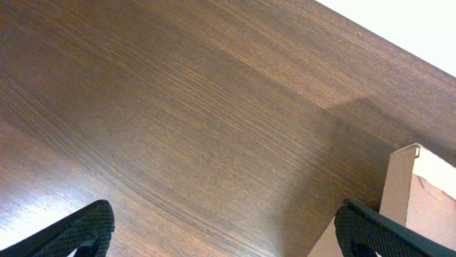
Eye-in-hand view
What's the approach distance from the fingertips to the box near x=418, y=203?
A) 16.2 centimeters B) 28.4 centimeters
A
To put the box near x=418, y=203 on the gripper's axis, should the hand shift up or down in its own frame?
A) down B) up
A
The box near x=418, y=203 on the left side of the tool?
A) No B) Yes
A
